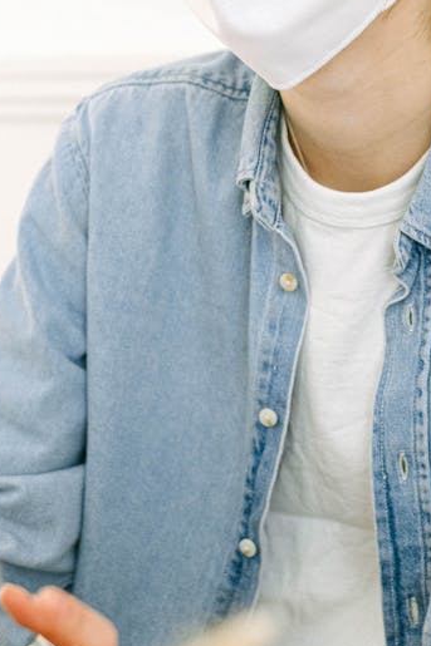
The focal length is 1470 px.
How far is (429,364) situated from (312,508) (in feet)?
0.57

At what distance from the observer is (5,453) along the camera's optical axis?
114 cm

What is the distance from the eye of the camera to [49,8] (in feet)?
6.09

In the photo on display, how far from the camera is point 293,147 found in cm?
122

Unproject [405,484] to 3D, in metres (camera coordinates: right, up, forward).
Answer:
(0.14, -0.12, 1.09)

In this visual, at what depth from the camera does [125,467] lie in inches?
47.5

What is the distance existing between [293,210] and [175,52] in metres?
0.61

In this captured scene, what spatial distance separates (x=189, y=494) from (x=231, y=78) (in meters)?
0.36

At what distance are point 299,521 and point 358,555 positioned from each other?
6 centimetres

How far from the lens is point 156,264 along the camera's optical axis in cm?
122

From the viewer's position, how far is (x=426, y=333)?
109cm

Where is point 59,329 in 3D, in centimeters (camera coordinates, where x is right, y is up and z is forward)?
(-13, 0, 121)

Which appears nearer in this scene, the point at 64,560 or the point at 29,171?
the point at 64,560

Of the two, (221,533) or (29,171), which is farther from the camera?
(29,171)

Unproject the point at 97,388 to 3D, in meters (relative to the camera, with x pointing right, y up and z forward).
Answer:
(-0.09, -0.05, 1.19)

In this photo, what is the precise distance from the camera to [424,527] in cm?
109

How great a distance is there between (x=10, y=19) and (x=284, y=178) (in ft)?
2.62

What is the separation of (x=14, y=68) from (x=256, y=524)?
84 centimetres

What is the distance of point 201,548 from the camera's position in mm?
1204

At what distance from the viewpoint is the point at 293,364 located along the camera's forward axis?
1.15 meters
